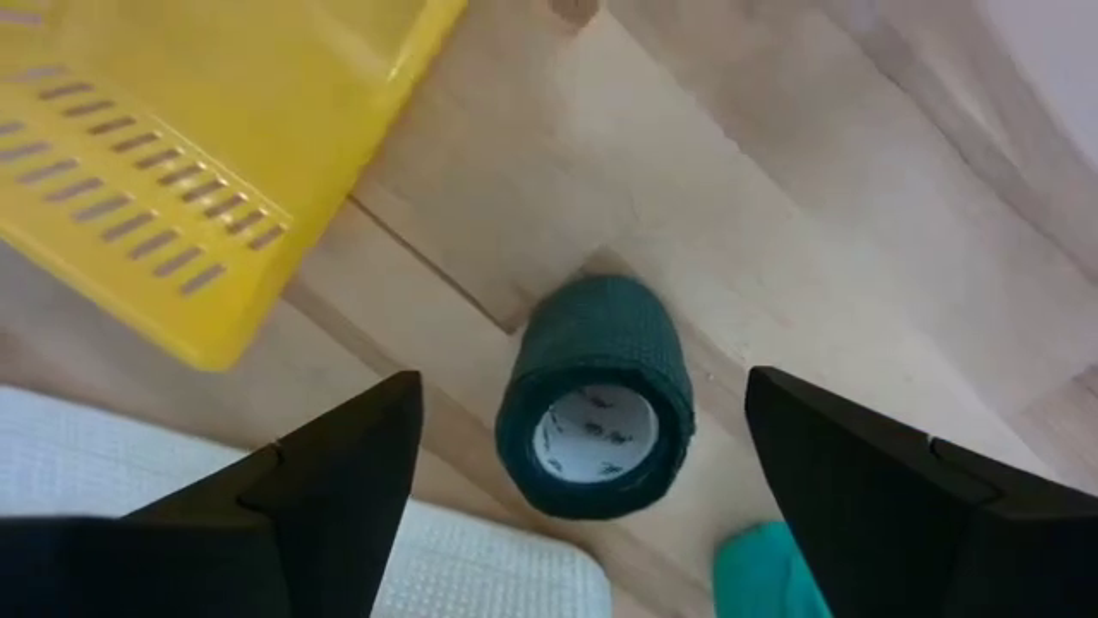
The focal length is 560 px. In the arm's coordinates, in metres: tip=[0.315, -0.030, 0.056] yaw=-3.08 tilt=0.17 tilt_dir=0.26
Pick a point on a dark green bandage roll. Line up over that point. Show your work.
Dark green bandage roll: at (596, 414)
Spot straight below the gripper: (602, 370)
Error right in the picture: about -0.002 m
Error up in the picture: about -0.021 m
Picture right, in the arm's axes = (cos(yaw), sin(yaw)) = (cos(-3.08), sin(-3.08)) = (-0.998, -0.062)
Picture up, in the arm's axes = (-sin(yaw), cos(yaw)) = (0.062, -0.998)
Move = error right * picture right + error up * picture up = -0.002 * (-0.998, -0.062) + (-0.021) * (0.062, -0.998) = (0.001, 0.021) m
New position = tip + move = (0.315, -0.030) + (0.001, 0.021) = (0.316, -0.009) m
Distance to move = sqrt(0.001^2 + 0.021^2) = 0.021 m
Lined up before moving (within 0.02 m)? 0.021 >= 0.02, so no
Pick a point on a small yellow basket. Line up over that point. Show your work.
Small yellow basket: at (199, 110)
Spot straight below the gripper: (602, 370)
Error right in the picture: about -0.123 m
Error up in the picture: about 0.050 m
Picture right, in the arm's axes = (cos(yaw), sin(yaw)) = (cos(-3.08), sin(-3.08)) = (-0.998, -0.062)
Picture up, in the arm's axes = (-sin(yaw), cos(yaw)) = (0.062, -0.998)
Move = error right * picture right + error up * picture up = -0.123 * (-0.998, -0.062) + 0.050 * (0.062, -0.998) = (0.126, -0.042) m
New position = tip + move = (0.315, -0.030) + (0.126, -0.042) = (0.441, -0.072) m
Distance to move = sqrt(0.126^2 + (-0.042)^2) = 0.133 m
Lined up before moving (within 0.02 m)? 0.133 >= 0.02, so no
